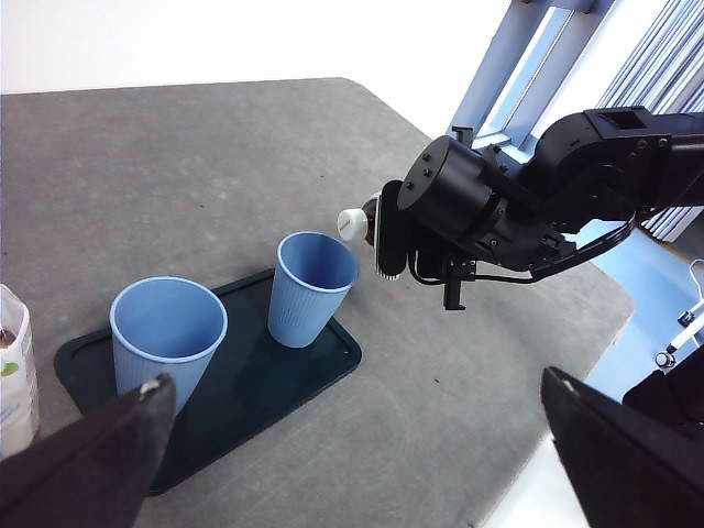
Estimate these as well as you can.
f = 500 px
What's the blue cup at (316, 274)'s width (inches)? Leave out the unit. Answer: 2.8
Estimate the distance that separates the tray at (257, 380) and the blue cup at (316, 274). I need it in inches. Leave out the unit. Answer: 4.9
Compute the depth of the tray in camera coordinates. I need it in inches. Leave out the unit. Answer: 19.5
